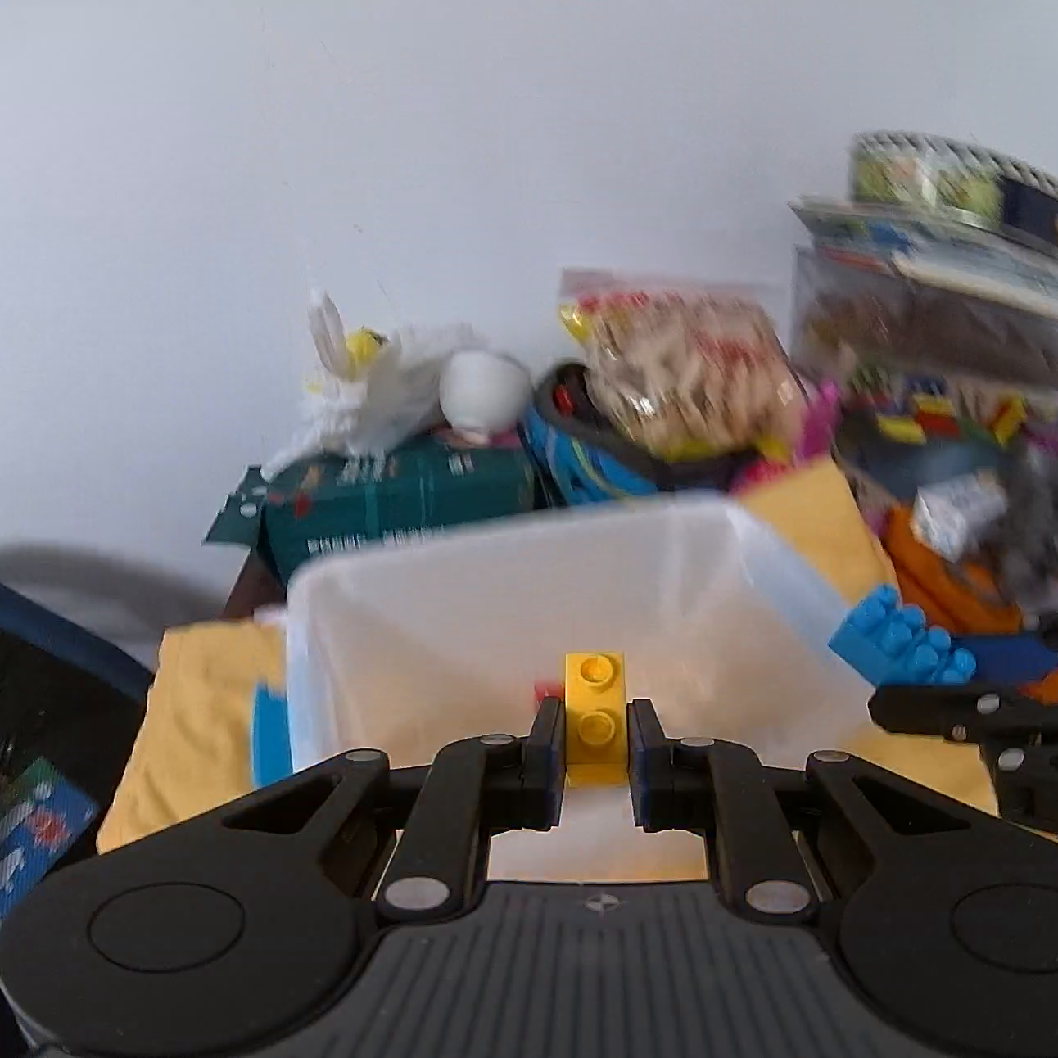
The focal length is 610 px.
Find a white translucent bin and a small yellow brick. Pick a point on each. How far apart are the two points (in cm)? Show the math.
White translucent bin: at (531, 567), depth ≈ 34.2 cm
Small yellow brick: at (594, 719), depth ≈ 13.5 cm
Difference across the image ≈ 5.1 cm
Depth difference = 34.2 − 13.5 = 20.7 cm
Distance = √(difference across the image² + depth difference²) = √(5.1² + 20.7²) = 21.3 cm
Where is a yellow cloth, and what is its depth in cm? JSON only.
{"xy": [187, 731], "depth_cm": 32.5}
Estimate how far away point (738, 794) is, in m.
0.084
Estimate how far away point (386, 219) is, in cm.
53.6
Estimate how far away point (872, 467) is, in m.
0.638
